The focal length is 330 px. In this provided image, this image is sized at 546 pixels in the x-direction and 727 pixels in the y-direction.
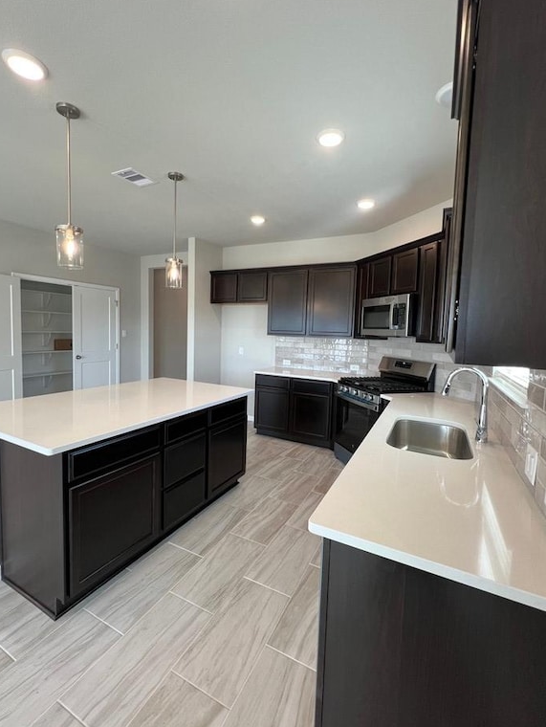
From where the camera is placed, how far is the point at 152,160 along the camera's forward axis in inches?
98.3

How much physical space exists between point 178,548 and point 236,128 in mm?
2778

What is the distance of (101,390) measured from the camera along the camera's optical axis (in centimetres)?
269

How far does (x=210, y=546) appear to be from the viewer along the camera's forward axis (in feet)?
7.47

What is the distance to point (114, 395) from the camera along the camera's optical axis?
2.54 m

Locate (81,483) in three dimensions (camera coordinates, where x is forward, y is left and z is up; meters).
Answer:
(1.64, 0.96, -0.60)

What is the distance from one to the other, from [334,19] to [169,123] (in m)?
1.15

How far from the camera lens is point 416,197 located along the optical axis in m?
3.18

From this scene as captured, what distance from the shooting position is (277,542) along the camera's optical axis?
92.7 inches

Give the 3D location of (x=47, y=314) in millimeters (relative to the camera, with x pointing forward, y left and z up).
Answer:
(5043, 3525, 772)

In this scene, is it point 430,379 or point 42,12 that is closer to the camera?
point 42,12

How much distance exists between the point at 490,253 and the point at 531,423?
820mm

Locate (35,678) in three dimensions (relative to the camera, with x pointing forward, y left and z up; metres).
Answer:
(1.39, 1.00, -1.32)

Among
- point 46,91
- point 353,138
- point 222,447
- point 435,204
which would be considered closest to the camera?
point 46,91

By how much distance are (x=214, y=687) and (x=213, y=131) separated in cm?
294

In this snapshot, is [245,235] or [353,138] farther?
[245,235]

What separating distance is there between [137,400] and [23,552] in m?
1.05

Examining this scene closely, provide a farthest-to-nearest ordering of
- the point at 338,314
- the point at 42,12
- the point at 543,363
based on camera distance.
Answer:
the point at 338,314, the point at 42,12, the point at 543,363

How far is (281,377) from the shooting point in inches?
171

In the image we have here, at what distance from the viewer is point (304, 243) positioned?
4.82 metres

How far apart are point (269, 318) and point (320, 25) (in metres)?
3.47

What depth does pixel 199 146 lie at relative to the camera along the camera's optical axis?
7.56 feet

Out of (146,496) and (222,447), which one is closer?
(146,496)
